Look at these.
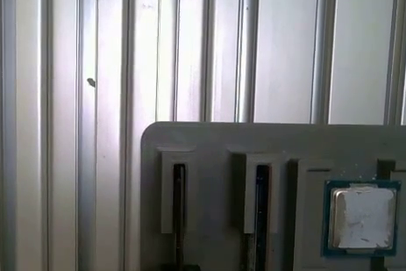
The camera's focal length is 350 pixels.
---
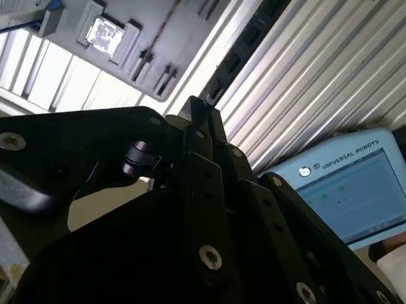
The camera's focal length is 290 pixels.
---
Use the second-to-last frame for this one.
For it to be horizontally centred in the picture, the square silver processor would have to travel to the left.
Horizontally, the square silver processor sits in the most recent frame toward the left.
